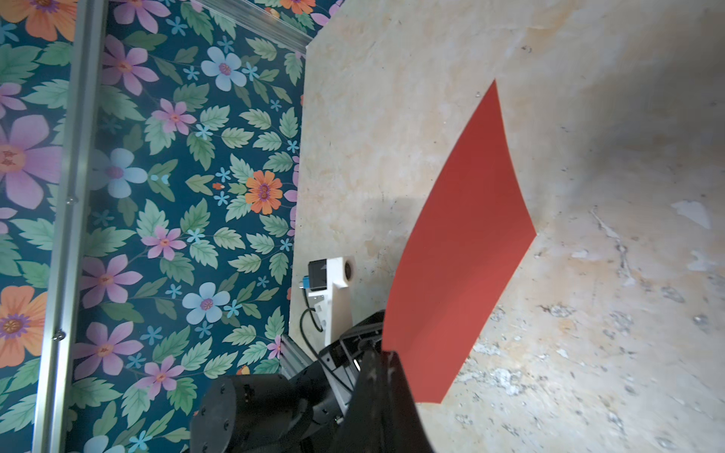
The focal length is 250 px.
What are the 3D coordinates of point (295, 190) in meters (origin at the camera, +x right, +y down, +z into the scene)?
(-0.218, -0.080, 0.702)

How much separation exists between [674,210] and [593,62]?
0.391 feet

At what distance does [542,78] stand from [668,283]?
0.17m

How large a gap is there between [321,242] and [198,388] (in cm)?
42.2

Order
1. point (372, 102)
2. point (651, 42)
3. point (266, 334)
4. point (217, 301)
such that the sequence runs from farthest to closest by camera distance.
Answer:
point (266, 334), point (217, 301), point (372, 102), point (651, 42)

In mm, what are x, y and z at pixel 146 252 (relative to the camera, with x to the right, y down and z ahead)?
(-457, 60, 507)

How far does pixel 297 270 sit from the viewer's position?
62.8 cm

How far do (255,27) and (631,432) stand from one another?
0.86 meters

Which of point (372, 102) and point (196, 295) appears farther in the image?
point (196, 295)

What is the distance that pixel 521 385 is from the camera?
0.23 metres

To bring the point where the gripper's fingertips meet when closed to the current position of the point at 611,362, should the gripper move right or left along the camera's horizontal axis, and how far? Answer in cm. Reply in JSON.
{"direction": "right", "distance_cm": 17.0}

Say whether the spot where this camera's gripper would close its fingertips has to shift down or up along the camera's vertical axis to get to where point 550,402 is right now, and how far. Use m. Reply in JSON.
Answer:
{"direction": "down", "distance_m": 0.090}

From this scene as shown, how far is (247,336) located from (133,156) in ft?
1.45

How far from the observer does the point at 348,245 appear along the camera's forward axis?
45.3 centimetres

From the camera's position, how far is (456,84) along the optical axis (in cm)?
29.8

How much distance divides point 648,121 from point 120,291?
765mm

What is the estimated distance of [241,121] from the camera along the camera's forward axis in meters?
0.61

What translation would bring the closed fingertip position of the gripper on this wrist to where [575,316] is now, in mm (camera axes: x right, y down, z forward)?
(158, 20, 105)

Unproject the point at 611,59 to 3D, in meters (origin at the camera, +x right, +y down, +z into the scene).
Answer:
(0.180, -0.115, 0.193)

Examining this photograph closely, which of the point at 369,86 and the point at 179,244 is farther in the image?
the point at 179,244

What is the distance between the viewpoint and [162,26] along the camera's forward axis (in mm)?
511

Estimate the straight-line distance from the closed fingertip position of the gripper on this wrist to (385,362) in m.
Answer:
0.01

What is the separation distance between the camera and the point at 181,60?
53.5 cm

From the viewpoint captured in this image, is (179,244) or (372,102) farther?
(179,244)

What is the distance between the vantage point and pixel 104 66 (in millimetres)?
458

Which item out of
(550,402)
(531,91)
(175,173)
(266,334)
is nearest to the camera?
(550,402)

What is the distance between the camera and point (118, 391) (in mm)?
483
